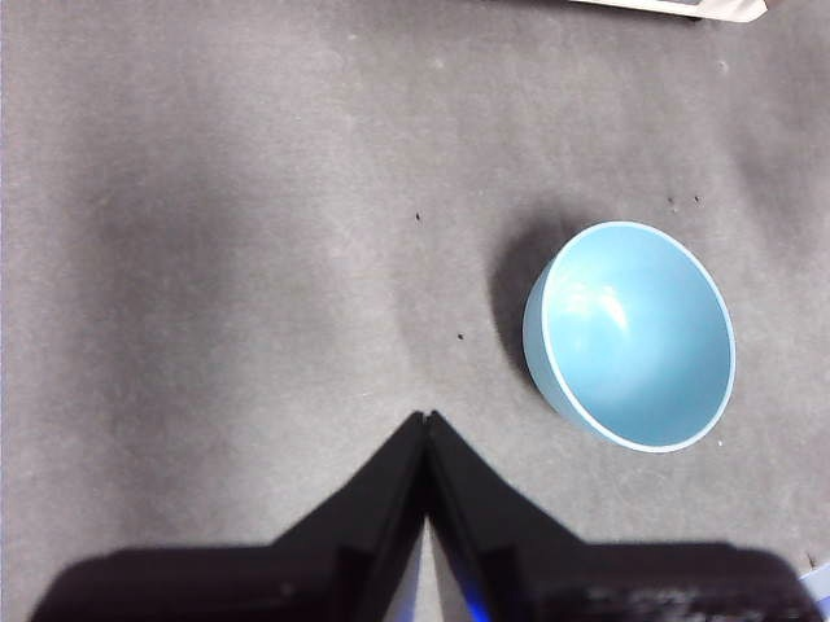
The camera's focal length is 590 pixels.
The camera sees the bowl at a depth of 14.0 inches.
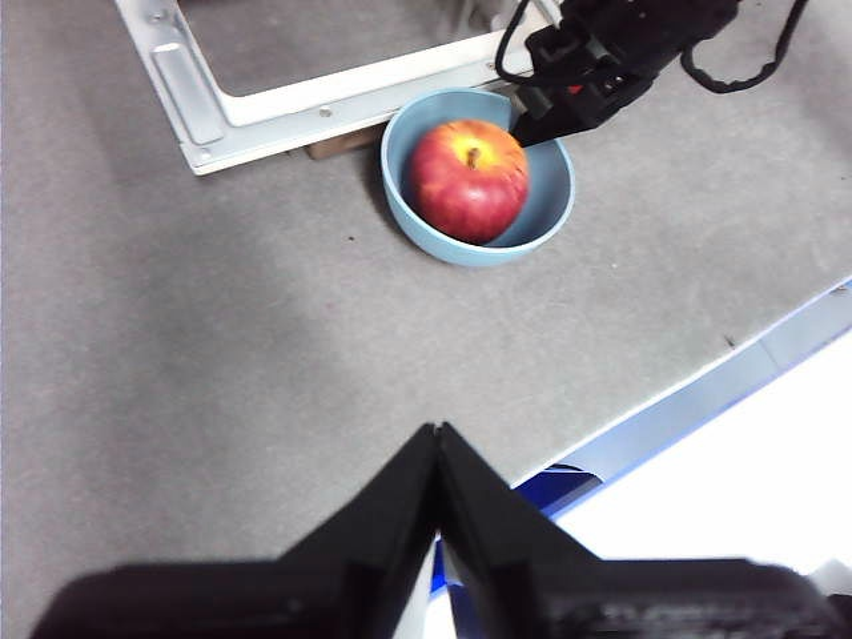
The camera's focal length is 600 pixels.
The camera sees the round red-and-yellow apple at a depth of 13.3 inches.
